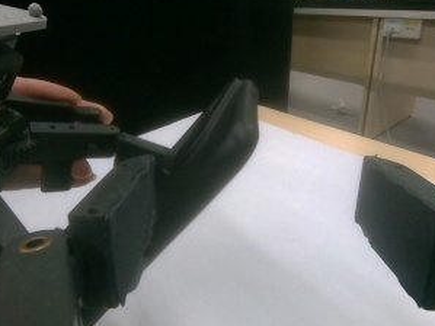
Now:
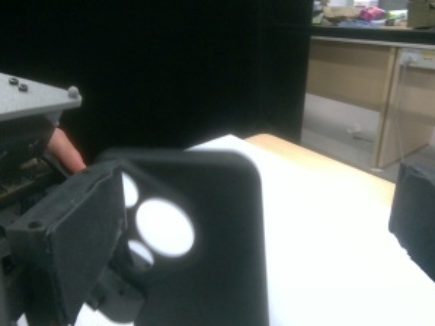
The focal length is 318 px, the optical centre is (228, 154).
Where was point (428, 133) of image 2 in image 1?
[411, 104]
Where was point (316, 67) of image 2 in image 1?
[300, 43]
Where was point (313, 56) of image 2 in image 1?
[297, 31]
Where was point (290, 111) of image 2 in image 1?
[275, 87]
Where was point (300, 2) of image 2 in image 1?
out of view
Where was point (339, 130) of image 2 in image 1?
[324, 106]
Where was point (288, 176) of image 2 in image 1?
[280, 142]
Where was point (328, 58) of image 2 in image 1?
[310, 33]
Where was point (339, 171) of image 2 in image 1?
[331, 135]
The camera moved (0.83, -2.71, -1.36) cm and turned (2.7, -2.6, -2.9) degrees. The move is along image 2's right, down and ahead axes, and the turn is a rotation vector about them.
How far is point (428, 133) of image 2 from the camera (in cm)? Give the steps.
Same point in image 1: (411, 104)
Lens distortion: small
With the camera's turn undone = (411, 104) rotated by (-2.7, 2.6, 2.9) degrees = (432, 128)
Shift in y = 128 - 133 = -5 px, too small to triangulate
Depth by eye ≈ 200.1 cm
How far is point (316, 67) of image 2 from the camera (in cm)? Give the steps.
Same point in image 1: (300, 43)
Lens distortion: small
With the camera's turn undone = (300, 43) rotated by (-2.7, 2.6, 2.9) degrees = (319, 62)
Shift in y = 62 - 67 = -5 px, too small to triangulate
Depth by eye ≈ 193.8 cm
